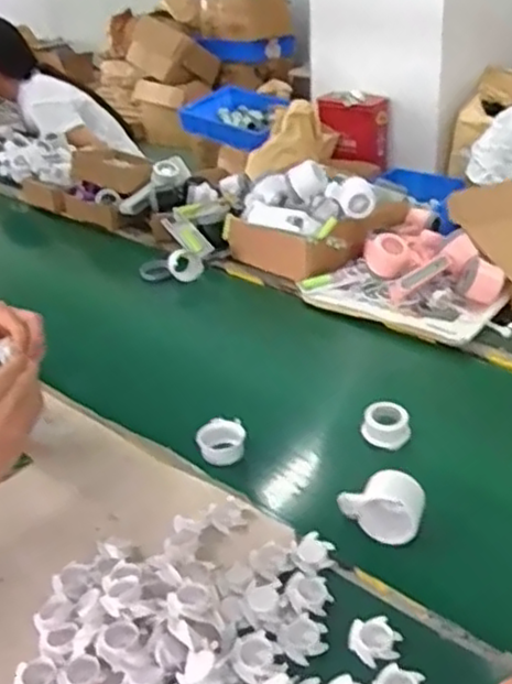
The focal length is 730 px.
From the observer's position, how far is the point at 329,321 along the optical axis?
1298mm

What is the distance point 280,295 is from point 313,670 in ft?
2.617

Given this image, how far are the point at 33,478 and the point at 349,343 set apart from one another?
61.6 centimetres

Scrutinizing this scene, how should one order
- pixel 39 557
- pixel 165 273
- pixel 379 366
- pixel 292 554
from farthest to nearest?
pixel 165 273
pixel 379 366
pixel 39 557
pixel 292 554

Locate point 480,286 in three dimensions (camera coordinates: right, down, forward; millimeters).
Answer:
(356, -87, 1148)

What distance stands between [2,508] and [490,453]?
0.724 metres

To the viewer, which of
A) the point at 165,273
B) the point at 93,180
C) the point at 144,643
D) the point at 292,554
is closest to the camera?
the point at 144,643

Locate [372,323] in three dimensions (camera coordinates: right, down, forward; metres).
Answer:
(0.195, -0.032, 1.216)

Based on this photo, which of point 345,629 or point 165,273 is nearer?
point 345,629

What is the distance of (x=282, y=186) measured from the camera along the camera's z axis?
138.4 centimetres

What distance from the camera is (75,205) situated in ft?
5.643

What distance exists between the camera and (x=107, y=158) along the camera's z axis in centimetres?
175.9

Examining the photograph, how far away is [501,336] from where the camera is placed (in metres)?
1.060

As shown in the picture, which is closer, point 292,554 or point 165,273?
point 292,554

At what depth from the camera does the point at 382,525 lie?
29.98 inches

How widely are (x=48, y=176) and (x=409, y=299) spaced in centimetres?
109.7

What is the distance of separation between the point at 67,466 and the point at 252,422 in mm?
591

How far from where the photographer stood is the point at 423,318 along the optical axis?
113.4cm

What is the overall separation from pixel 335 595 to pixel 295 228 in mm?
763

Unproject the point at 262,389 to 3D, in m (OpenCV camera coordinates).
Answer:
(0.014, 0.090, 1.413)

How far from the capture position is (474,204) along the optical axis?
4.024ft

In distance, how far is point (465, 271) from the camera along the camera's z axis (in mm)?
1182

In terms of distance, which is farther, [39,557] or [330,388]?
[330,388]
